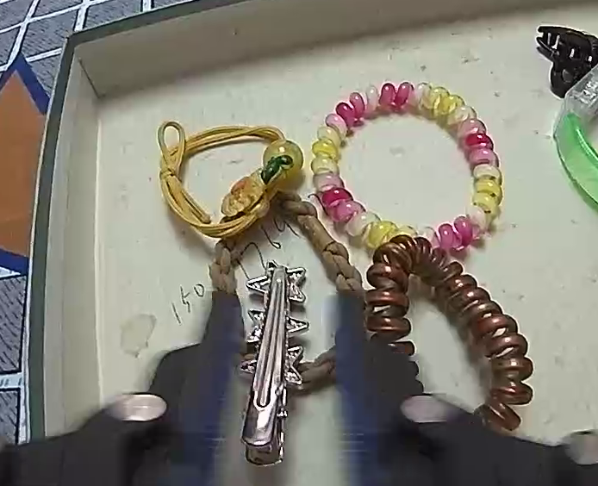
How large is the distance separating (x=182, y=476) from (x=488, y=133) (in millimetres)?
159

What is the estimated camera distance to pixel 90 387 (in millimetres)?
144

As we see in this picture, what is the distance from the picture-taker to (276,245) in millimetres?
165

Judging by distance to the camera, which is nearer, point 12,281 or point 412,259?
point 412,259

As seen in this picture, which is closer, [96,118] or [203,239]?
[203,239]

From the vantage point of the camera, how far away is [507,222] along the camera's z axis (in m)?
0.162

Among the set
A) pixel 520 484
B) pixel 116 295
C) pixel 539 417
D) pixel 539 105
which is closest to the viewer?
pixel 520 484

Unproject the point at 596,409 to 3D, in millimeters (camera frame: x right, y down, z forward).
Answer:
(83, 50, 129)

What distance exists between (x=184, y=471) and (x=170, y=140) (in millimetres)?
144

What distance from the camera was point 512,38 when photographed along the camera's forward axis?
20.9 cm

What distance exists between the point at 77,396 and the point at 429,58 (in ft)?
0.591

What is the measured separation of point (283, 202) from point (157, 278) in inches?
1.86

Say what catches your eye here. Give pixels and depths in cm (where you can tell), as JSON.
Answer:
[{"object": "yellow cord charm", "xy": [221, 177]}, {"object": "silver star hair clip", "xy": [274, 355], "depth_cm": 13.4}, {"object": "pink-yellow bead bracelet", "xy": [409, 167]}, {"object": "brown coil tie", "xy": [452, 306]}]

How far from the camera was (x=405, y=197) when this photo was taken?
0.560 feet

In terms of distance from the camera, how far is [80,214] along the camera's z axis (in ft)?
0.560

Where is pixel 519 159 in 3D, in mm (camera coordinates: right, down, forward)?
(78, -28, 175)

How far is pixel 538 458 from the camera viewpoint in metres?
0.073

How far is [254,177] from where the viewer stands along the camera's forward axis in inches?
6.37
